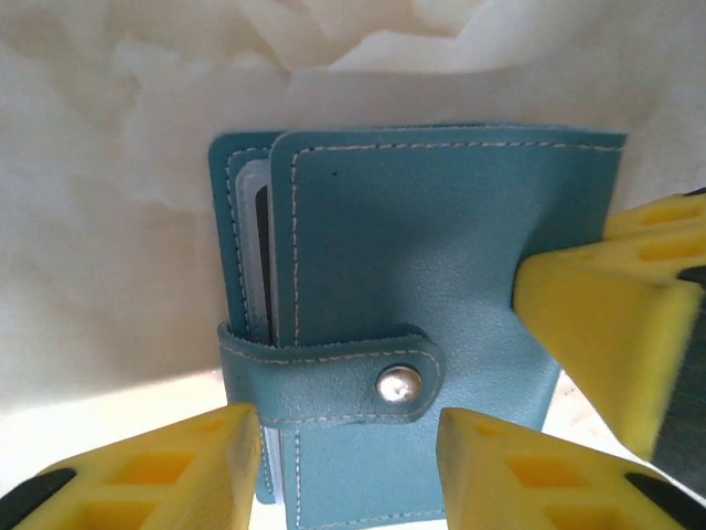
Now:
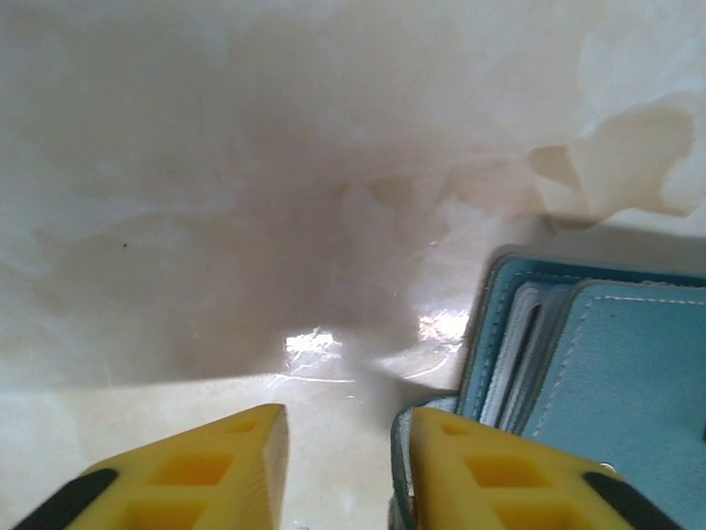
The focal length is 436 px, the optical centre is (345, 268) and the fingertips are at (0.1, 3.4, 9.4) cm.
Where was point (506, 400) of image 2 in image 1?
[270, 309]
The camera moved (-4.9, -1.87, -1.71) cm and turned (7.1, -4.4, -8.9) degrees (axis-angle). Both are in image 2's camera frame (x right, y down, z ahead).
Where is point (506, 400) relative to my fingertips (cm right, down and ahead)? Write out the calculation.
Match in image 1: (270, 309)
Lens distortion: small
Without the rotation = (270, 309) rotated by (-7.1, 4.4, 8.9) degrees = (293, 354)
Parallax in x = 293 − 506 = -213 px
Pixels from centre = 293 − 345 = -52 px
Depth = (focal length × move right − pixels from centre × move ahead) ÷ parallax = (436 × (-4.9) − (-52) × (-1.71)) ÷ (-213) = (-2136.4 − 88.92) ÷ (-213) = -2225.32 ÷ (-213) = 10.4 cm
Right of the camera = (x − centre x) × depth ÷ focal length = (506 − 345) × 10.4 ÷ 436 = 3.8 cm
Down from the camera = (y − centre y) × depth ÷ focal length = (400 − 268) × 10.4 ÷ 436 = 3.1 cm
From the fingertips = (right, down, depth) − fingertips = (3.8, 3.1, 10.4) − (0.1, 3.4, 9.4) = (3.7, -0.3, 1.0) cm
Between the fingers? maybe
